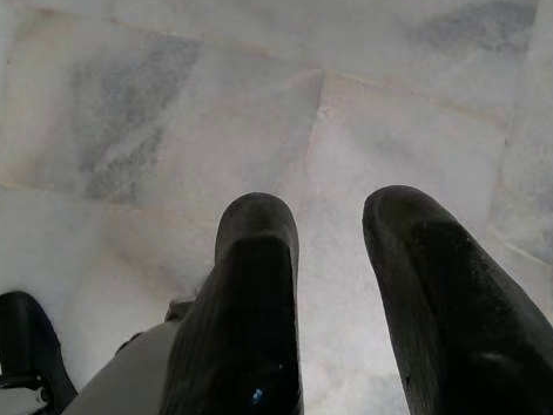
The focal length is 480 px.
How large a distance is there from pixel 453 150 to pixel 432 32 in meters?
0.18

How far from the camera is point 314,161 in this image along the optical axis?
26.27 inches

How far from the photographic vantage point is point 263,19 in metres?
0.68

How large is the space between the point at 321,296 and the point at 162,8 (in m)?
0.47

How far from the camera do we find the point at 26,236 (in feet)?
2.10

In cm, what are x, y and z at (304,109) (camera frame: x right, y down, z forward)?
(4.1, -14.1, 67.1)

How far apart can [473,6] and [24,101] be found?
2.192 ft

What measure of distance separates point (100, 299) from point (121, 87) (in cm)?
29.5

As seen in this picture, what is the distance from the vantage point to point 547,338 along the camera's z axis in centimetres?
6.0

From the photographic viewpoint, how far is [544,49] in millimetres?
694

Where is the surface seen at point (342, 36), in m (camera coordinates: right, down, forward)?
(0.097, -0.250, 0.680)

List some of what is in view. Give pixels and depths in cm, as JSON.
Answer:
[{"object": "marble floor", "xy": [255, 59], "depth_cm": 67.1}]

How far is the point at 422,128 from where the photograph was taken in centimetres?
67.8

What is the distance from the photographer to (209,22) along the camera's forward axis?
671 millimetres

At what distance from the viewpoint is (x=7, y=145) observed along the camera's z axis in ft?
2.12
